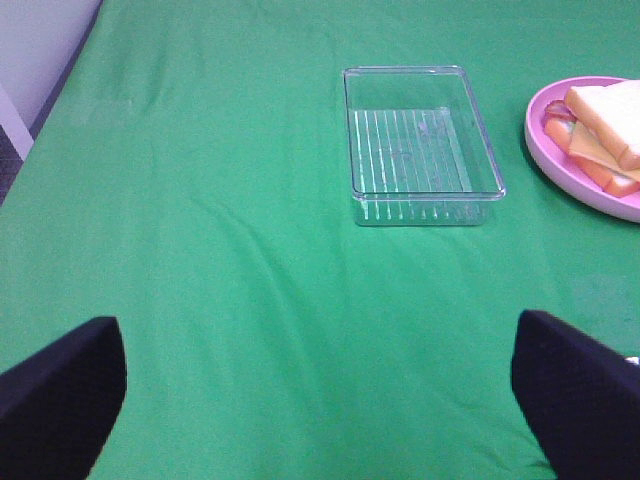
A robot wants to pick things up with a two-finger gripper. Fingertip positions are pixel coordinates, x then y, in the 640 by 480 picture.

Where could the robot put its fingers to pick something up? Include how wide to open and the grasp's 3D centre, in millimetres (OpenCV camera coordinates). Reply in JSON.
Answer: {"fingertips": [[444, 133], [496, 136]], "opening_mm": 53, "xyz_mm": [158, -86, 514]}

